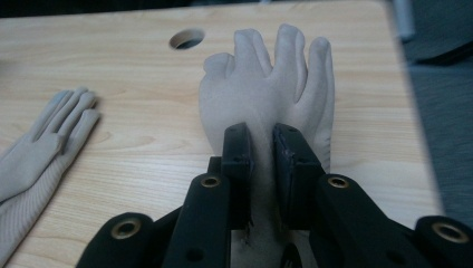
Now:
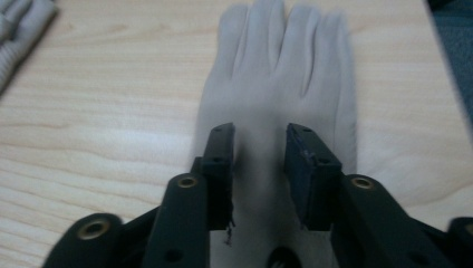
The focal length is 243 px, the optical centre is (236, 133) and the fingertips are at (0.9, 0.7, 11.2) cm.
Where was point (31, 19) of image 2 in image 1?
[79, 130]
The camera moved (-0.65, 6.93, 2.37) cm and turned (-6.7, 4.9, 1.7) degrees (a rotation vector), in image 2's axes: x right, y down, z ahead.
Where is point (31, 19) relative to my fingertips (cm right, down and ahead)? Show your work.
Same point in image 1: (79, 130)
Lens distortion: small
Without the rotation = (79, 130) rotated by (6.7, -4.9, -1.7) degrees = (46, 106)
Parallax in y = 106 - 19 = 87 px
Pixels from centre = 106 - 133 = -27 px
Depth = (focal length * move down - pixels from centre * move ahead) / parallax = (243 * 6.93 - (-27) * 2.37) / 87 = (1683.99 - (-63.99)) / 87 = 1747.98 / 87 = 20.1 cm
Right of the camera = (x - centre x) * depth / focal length = (31 - 236) * 20.1 / 243 = -17.0 cm
Down from the camera = (y - centre y) * depth / focal length = (19 - 133) * 20.1 / 243 = -9.4 cm
From the fingertips = (right, down, depth) - fingertips = (-17.0, -9.4, 20.1) - (0.9, 0.7, 11.2) = (-17.9, -10.1, 8.9) cm
Would the fingertips close on that exact spot? no
